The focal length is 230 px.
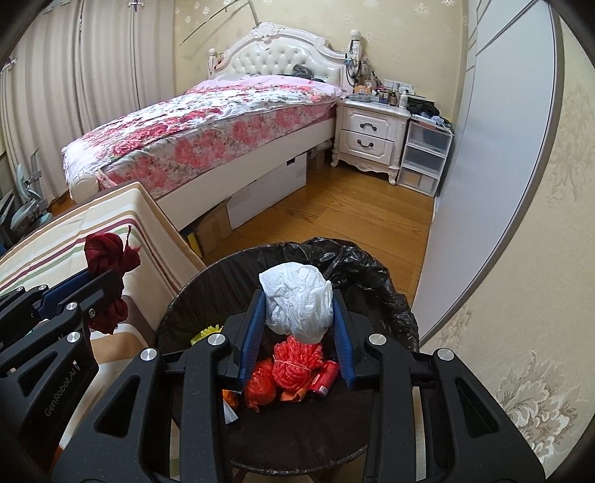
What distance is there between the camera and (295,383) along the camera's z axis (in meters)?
0.23

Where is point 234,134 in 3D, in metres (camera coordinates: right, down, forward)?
(-0.263, -0.437, 0.854)

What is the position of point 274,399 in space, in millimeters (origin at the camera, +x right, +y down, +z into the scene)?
(-29, 198, 234)

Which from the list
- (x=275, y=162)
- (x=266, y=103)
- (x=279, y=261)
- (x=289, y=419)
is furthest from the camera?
(x=275, y=162)

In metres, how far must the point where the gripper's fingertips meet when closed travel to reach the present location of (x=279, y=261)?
0.17

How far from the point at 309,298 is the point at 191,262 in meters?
0.40

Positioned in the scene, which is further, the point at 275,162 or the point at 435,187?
the point at 435,187

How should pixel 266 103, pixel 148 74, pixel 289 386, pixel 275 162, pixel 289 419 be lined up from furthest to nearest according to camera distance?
pixel 148 74 → pixel 275 162 → pixel 266 103 → pixel 289 386 → pixel 289 419

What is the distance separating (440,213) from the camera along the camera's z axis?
1.05 m

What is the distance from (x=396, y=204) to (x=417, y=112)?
27.20 inches

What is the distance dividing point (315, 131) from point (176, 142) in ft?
3.25

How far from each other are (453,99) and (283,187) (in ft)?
5.07

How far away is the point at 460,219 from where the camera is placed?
56.9 cm

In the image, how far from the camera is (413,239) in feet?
3.78

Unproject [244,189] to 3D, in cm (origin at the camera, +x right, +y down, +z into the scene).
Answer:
(-26.8, -25.1, 110.2)

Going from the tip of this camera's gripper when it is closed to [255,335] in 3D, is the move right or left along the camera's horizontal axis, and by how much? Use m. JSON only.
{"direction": "left", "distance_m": 0.019}

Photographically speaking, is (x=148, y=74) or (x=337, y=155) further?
(x=148, y=74)

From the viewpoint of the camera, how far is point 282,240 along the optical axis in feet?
3.72

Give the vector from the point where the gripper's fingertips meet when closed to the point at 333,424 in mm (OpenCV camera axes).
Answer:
(33, 148, 42)

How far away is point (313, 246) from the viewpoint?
0.30m

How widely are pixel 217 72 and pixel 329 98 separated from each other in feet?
5.97

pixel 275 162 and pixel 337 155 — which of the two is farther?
pixel 337 155

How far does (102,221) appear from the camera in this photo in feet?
0.75

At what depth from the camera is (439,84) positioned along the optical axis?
1.25m

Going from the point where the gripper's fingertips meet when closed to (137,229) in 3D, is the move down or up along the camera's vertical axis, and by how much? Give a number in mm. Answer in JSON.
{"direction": "up", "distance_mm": 49}

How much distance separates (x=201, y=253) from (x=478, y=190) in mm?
1098

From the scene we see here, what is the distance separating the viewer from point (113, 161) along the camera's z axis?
1.591 ft
